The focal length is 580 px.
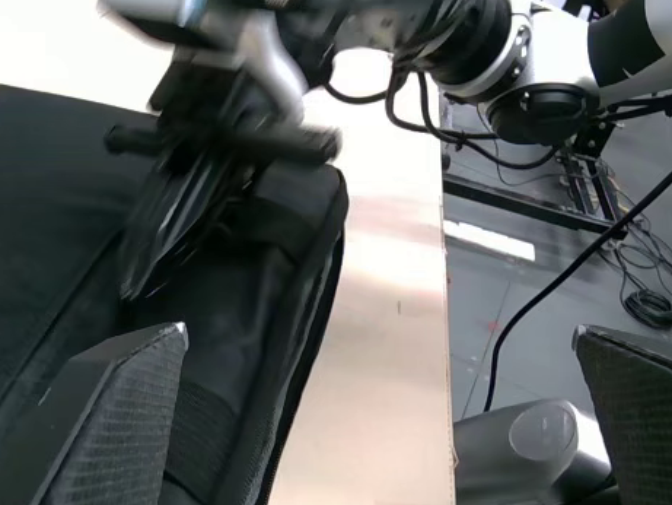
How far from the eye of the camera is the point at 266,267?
29.5 centimetres

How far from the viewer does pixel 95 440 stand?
64 mm

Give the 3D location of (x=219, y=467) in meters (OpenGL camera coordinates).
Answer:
(-0.045, -0.083, -0.217)

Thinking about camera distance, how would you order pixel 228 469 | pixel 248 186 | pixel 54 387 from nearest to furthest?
pixel 54 387, pixel 228 469, pixel 248 186

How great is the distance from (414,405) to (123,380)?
0.23 metres

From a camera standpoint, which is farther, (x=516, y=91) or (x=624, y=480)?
(x=516, y=91)

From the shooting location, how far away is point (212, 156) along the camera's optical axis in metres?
0.28

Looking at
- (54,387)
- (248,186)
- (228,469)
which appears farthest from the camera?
(248,186)

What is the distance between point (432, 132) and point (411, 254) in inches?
4.83

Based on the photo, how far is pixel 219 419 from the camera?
0.23m

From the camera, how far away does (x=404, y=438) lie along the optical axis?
26.8 cm

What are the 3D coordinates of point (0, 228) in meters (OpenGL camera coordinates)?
(-0.168, 0.012, -0.285)

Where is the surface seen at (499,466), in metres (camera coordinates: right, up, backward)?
(0.143, -0.187, -0.492)

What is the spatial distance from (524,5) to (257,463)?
12.25 inches

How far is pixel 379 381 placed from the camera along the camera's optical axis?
0.29 meters

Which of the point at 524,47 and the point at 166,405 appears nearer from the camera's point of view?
the point at 166,405

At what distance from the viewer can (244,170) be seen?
0.996ft

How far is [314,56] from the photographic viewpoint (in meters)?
0.29

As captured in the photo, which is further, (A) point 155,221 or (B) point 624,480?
(A) point 155,221

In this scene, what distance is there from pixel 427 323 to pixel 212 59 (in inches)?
7.20

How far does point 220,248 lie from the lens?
0.30m

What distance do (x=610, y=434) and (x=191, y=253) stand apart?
0.23 meters

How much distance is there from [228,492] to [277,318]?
0.294ft
